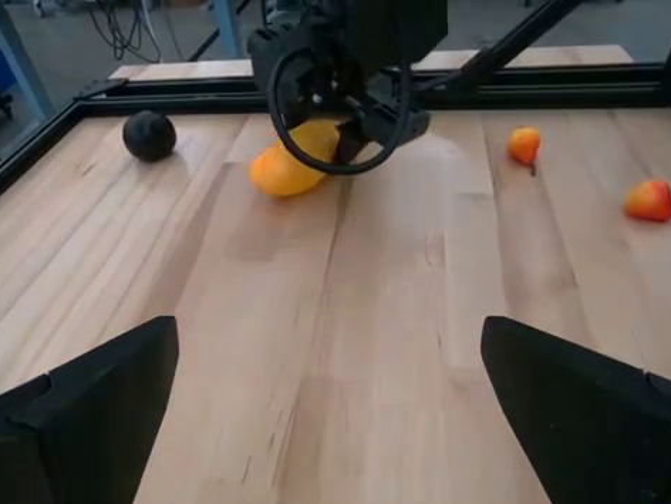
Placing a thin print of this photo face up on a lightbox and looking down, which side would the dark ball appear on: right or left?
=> Left.
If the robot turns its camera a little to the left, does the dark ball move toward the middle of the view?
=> Yes.
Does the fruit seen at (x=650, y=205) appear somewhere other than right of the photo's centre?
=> No.
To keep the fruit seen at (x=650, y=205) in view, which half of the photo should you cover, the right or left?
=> Left.
